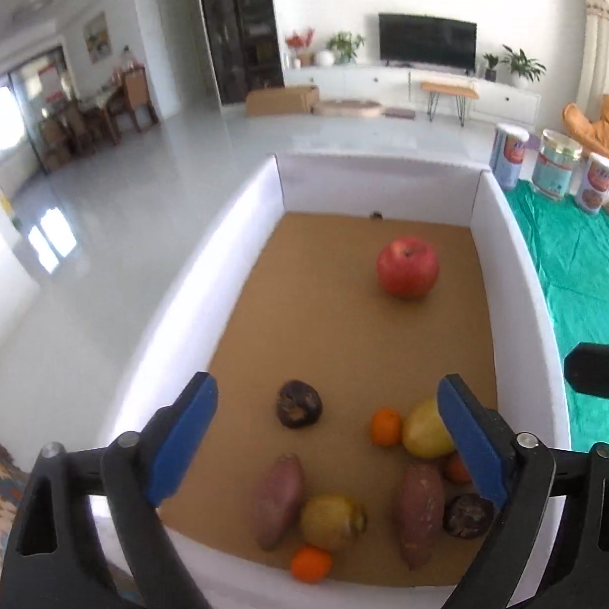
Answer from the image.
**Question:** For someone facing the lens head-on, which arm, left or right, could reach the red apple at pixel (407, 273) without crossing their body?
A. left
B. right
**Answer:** A. left

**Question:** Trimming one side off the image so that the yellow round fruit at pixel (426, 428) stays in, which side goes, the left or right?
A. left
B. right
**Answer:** A. left

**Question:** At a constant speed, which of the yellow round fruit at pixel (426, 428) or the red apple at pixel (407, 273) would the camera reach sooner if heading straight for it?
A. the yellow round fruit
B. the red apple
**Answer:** A. the yellow round fruit

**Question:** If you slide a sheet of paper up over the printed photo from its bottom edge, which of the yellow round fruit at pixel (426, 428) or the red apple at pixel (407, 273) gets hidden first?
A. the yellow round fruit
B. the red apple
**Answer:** A. the yellow round fruit

